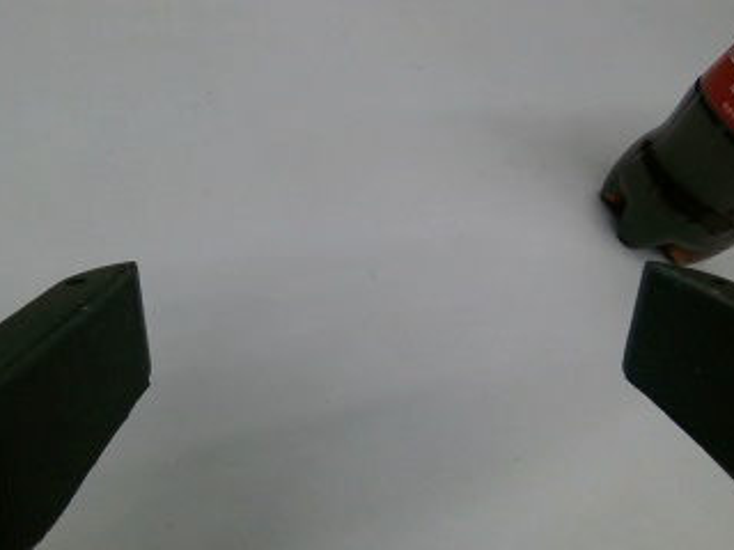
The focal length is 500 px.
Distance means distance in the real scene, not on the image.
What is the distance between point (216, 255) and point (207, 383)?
45mm

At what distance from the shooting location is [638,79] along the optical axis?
325mm

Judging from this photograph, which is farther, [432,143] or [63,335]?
[432,143]

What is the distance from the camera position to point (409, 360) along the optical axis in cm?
16.8

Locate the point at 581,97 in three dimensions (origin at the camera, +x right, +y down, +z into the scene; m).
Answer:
(0.125, -0.104, 0.292)

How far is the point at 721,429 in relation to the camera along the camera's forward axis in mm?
78

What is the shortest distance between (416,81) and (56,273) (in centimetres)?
18.6

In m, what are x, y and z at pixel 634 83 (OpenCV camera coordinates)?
(0.170, -0.122, 0.320)

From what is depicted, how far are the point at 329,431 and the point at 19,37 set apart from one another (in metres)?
0.191

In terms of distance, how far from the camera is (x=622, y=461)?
0.173 meters

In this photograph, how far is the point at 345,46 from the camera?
25.0cm

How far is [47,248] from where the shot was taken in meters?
0.149

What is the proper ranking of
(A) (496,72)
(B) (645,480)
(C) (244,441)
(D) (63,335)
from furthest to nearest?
(A) (496,72), (B) (645,480), (C) (244,441), (D) (63,335)

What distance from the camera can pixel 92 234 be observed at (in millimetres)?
156

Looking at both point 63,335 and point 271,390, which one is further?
point 271,390

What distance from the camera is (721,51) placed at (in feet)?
1.278

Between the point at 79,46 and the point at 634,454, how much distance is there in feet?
0.858
